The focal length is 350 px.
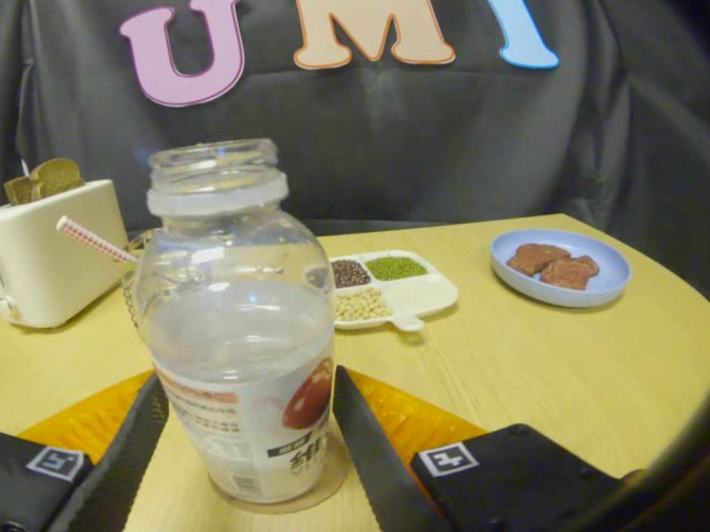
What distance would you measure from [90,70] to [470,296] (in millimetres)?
894

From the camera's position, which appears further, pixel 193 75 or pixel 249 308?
pixel 193 75

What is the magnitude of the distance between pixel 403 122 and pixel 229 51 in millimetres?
375

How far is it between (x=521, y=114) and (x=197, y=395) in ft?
2.495

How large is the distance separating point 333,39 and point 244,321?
0.668 m

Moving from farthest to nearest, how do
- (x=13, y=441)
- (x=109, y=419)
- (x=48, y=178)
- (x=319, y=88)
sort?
(x=319, y=88)
(x=48, y=178)
(x=109, y=419)
(x=13, y=441)

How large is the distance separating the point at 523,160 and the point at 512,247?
1.088ft

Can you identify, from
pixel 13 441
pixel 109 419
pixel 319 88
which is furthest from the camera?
pixel 319 88

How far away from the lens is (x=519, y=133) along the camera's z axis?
61.3 centimetres

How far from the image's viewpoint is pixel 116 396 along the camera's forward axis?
0.320 feet

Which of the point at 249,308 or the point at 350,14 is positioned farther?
the point at 350,14

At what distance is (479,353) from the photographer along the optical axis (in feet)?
0.843

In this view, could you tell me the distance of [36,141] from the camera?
21.10 inches

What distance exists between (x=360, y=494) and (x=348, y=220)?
0.587 m

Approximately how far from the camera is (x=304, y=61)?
542 millimetres

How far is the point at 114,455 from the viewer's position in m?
0.065

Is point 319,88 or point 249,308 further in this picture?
point 319,88

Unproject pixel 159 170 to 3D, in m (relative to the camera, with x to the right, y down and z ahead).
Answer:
(-0.053, -0.030, 0.081)

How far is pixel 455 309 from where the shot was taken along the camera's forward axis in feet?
1.042

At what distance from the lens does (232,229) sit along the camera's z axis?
88 millimetres

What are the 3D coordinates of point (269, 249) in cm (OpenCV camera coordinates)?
(-2.3, -0.5, 9.2)

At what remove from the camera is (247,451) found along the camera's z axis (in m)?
0.102

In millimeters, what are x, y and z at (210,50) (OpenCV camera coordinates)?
(-252, -492, 513)
